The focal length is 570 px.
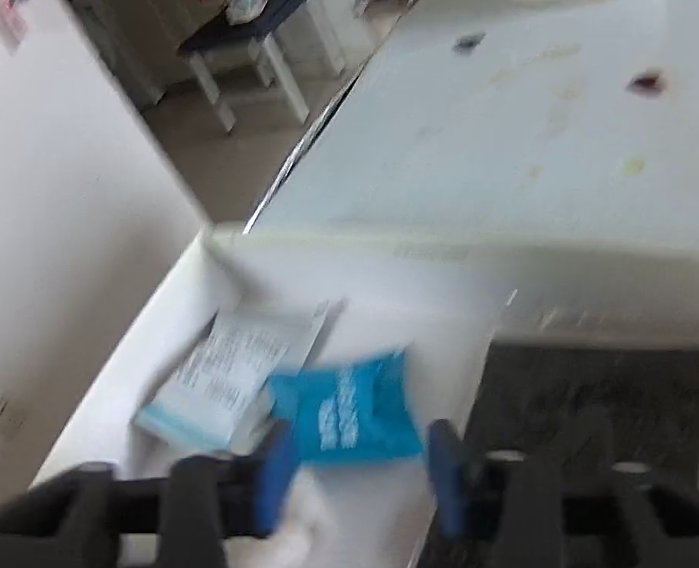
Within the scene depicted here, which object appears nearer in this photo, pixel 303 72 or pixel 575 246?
pixel 575 246

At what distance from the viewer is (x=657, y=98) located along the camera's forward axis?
12.78 inches

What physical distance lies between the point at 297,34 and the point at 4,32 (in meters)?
1.369

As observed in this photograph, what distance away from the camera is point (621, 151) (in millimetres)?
304

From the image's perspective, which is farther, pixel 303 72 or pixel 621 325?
pixel 303 72

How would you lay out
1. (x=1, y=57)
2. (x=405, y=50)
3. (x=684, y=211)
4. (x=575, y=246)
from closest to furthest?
1. (x=575, y=246)
2. (x=684, y=211)
3. (x=405, y=50)
4. (x=1, y=57)

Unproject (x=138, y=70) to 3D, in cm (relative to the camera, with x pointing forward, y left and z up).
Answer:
(260.2, 106.8, 107.8)

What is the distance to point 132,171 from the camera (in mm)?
1290

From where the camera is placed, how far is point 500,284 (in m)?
0.237

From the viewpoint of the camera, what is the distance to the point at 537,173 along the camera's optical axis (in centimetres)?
31.8

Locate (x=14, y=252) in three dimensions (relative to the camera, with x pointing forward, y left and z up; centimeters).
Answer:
(103.3, 69.0, 6.6)

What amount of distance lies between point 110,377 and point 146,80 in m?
2.781

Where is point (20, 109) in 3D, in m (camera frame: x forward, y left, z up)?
(1.006, 0.685, 0.362)

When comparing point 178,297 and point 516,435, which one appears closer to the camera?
point 516,435

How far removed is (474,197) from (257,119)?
1.985m

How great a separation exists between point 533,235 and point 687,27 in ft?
0.877

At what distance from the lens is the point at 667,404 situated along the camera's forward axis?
0.190 meters

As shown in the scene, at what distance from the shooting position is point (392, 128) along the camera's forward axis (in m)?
0.403

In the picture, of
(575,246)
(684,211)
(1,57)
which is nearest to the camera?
(575,246)

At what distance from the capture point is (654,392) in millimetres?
195

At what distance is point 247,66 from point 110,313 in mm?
1553

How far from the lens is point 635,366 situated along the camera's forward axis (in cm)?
20.6

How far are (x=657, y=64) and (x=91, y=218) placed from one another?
3.841ft
